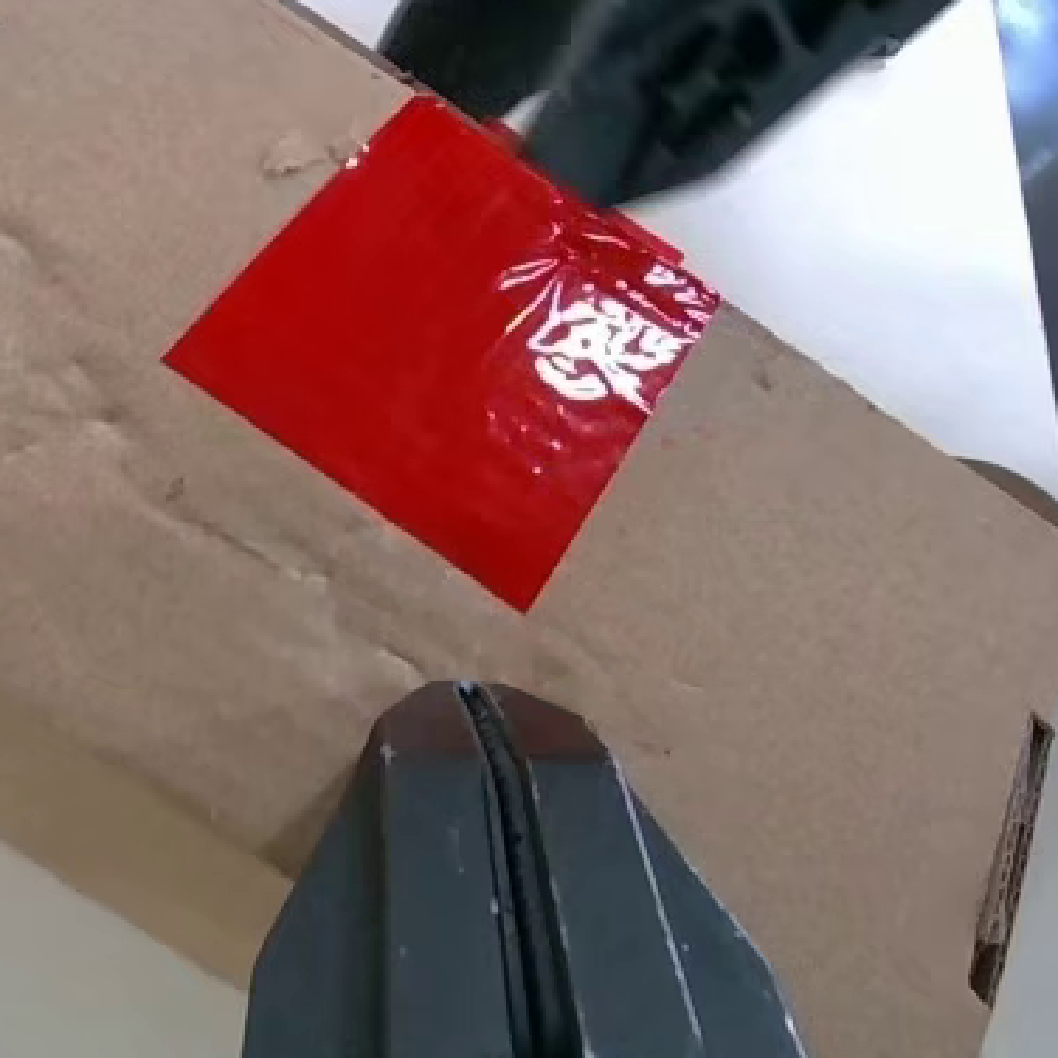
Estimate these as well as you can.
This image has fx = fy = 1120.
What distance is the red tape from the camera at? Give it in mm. It's about 116 mm away.
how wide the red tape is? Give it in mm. About 43 mm.
